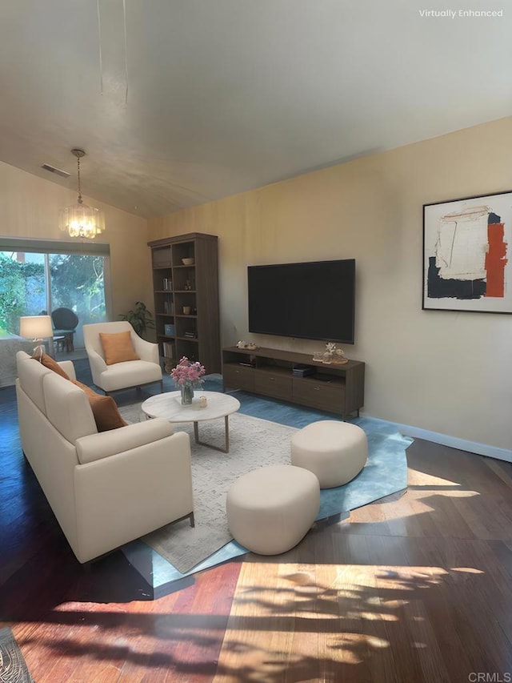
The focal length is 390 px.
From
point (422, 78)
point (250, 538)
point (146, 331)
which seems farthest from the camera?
point (146, 331)

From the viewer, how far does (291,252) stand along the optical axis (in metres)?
4.80

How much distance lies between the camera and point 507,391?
322 centimetres

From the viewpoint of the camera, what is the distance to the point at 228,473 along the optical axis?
3070mm

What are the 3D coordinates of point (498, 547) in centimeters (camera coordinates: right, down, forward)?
(135, 114, 219)

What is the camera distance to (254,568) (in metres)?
2.07

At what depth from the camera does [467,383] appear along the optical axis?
135 inches

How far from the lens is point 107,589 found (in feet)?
6.32

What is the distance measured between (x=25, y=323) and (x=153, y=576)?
391 cm

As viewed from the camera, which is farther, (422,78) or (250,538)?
(422,78)

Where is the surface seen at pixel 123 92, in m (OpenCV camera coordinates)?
(-1.19, -2.24, 3.55)

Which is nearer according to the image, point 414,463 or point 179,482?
point 179,482

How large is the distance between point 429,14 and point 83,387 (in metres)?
3.08

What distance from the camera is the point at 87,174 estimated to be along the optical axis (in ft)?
18.4

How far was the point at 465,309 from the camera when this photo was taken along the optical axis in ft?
11.0

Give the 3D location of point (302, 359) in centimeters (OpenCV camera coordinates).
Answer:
(52, 20, 448)

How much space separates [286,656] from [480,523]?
1526mm

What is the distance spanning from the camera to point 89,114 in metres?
4.00

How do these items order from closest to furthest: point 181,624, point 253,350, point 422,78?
point 181,624 → point 422,78 → point 253,350

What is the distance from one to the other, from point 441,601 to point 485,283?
242cm

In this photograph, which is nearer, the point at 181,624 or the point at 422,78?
the point at 181,624

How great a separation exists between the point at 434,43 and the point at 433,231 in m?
1.41

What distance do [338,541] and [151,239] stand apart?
6.26m
